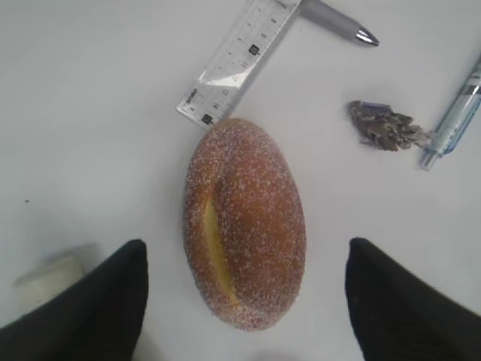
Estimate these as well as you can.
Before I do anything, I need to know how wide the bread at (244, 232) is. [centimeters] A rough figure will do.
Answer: 6 centimeters.
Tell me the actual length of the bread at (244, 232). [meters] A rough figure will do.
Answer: 0.11 meters.
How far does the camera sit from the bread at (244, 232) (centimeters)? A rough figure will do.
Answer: 17 centimeters.
